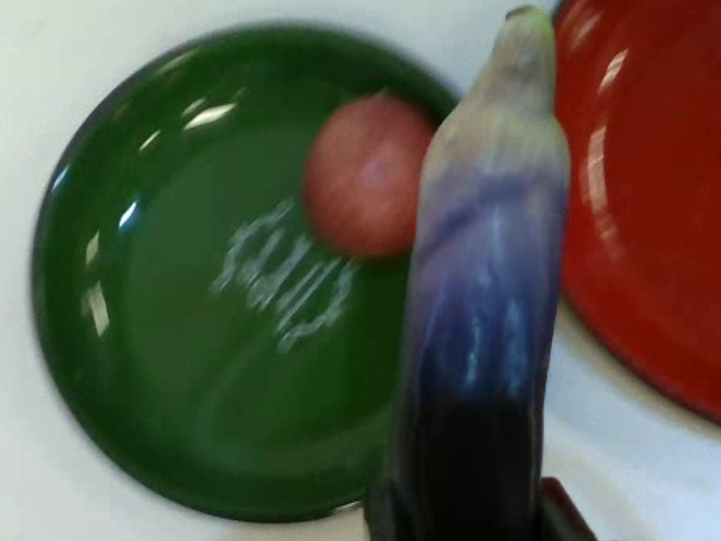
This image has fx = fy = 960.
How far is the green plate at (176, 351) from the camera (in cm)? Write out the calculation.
True span ≈ 21.8 cm
Edges: (179, 503), (272, 24)
Apparent span = √((272 - 179)² + (503 - 24)²) = 488 px
Depth = focal length · true span / apparent span = 960 · 21.8 / 488 = 42.9 cm
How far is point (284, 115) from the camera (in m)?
0.448
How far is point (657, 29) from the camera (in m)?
0.408
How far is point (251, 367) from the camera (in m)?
0.440
